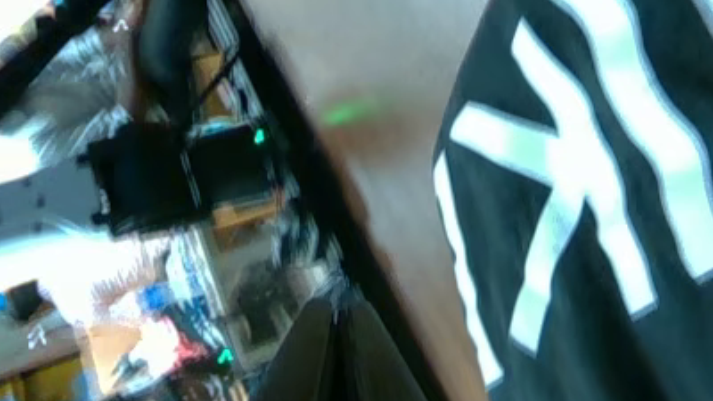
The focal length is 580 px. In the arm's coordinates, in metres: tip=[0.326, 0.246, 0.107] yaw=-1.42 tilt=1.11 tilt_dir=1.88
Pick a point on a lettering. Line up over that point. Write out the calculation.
Lettering: pixel (663, 136)
Going straight down, the gripper lands at: (695, 179)
Offset right in the image: about -0.011 m
Offset up in the image: about 0.005 m
Image right, in the arm's axes = (cos(yaw), sin(yaw)) = (cos(-1.42), sin(-1.42)) = (0.150, -0.989)
Image up, in the arm's axes = (-sin(yaw), cos(yaw)) = (0.989, 0.150)
Move = offset right * image right + offset up * image up = -0.011 * (0.150, -0.989) + 0.005 * (0.989, 0.150) = (0.003, 0.012) m
New position = tip + move = (0.326, 0.246) + (0.003, 0.012) = (0.329, 0.258) m
Length of the move = sqrt(0.003^2 + 0.012^2) = 0.012 m
Lined up before moving (within 0.02 m)? 0.012 < 0.02, so yes
